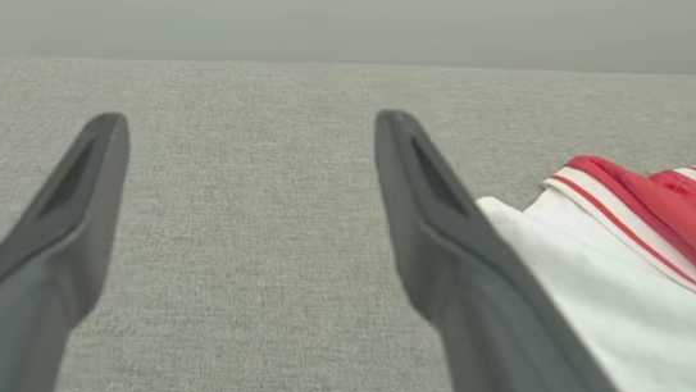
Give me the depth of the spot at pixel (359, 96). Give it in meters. 0.416
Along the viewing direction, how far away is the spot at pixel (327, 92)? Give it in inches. 16.5
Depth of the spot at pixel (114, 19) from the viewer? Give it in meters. 0.645
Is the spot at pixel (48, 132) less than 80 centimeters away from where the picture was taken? yes
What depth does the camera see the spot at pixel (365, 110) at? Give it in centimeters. 40.0
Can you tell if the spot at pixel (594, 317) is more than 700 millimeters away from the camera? no
